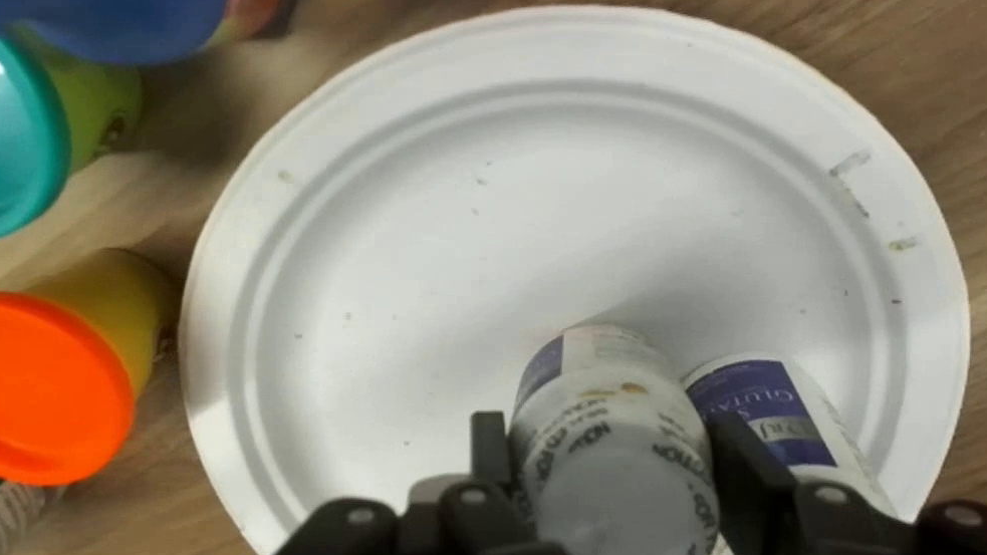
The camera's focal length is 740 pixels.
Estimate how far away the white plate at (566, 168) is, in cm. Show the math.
True size ≈ 19.6 cm
Edges: (186, 296), (953, 247)
Size in pixels = √((953 − 186)² + (296 − 247)²) = 769 px
Distance from the camera = focal length × true size ÷ size in pixels = 740 × 19.6 ÷ 769 = 18.9 cm
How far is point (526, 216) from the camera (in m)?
0.202
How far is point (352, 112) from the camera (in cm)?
17.4
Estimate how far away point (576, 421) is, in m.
0.142
